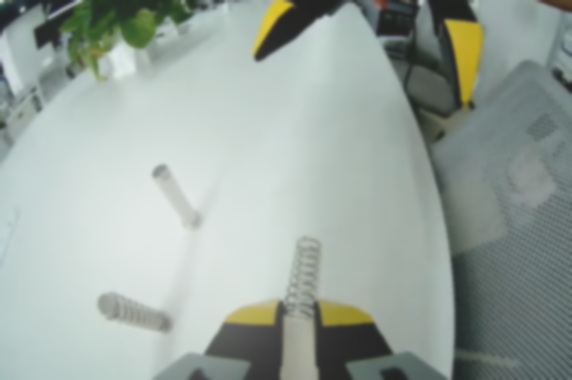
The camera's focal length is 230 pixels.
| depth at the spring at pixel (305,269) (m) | 0.15 |
